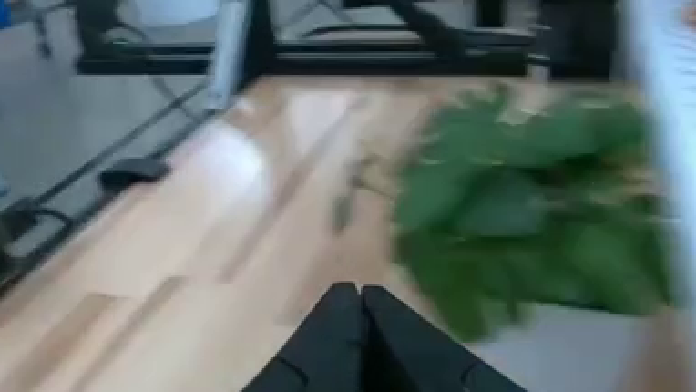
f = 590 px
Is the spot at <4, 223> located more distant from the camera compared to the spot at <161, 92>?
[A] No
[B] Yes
A
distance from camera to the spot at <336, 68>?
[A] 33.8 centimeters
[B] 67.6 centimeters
B
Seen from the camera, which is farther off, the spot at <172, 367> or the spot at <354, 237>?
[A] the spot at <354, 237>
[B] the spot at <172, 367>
A
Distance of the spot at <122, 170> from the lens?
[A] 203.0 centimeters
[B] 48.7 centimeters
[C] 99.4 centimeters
B
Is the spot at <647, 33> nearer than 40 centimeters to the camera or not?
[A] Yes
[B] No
A
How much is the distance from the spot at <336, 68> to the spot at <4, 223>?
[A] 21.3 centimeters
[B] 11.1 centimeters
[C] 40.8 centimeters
C
